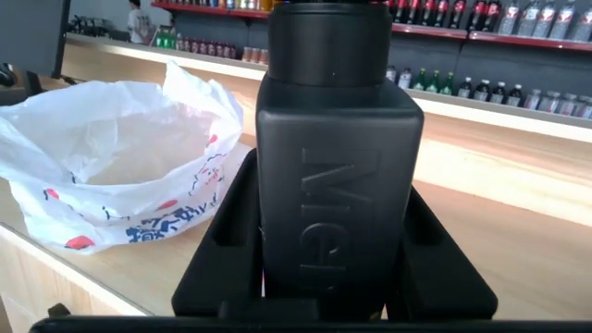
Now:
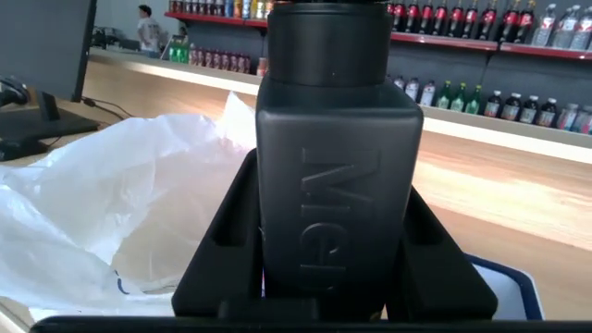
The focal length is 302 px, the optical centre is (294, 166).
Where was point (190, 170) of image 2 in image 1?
[147, 129]
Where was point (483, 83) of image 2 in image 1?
[456, 70]
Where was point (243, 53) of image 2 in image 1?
[229, 42]
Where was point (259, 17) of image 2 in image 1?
[243, 7]
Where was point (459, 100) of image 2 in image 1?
[433, 86]
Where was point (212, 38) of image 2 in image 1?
[198, 28]
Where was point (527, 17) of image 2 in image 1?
[494, 6]
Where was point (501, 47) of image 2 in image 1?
[471, 36]
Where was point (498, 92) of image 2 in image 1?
[468, 79]
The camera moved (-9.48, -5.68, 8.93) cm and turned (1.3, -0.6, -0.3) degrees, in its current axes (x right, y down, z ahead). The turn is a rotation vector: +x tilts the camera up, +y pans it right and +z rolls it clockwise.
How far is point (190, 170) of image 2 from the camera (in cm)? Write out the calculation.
Same point in image 1: (147, 129)
Lens distortion: small
With the camera's turn undone = (147, 129) rotated by (-1.3, 0.6, 0.3) degrees = (151, 135)
Parallax in x = 151 − 190 = -39 px
Pixels from centre = 151 − 294 = -143 px
Depth = (focal length × move right − pixels from centre × move ahead) ÷ parallax = (302 × (-9.48) − (-143) × 8.93) ÷ (-39) = (-2862.96 − (-1276.99)) ÷ (-39) = -1585.97 ÷ (-39) = 40.7 cm
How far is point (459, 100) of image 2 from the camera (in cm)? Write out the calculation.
Same point in image 1: (433, 86)
Lens distortion: small
With the camera's turn undone = (433, 86) rotated by (-1.3, 0.6, 0.3) degrees = (436, 94)
Parallax in x = 436 − 459 = -23 px
Pixels from centre = 436 − 294 = 142 px
Depth = (focal length × move right − pixels from centre × move ahead) ÷ parallax = (302 × (-9.48) − 142 × 8.93) ÷ (-23) = (-2862.96 − 1268.06) ÷ (-23) = -4131.02 ÷ (-23) = 179.6 cm
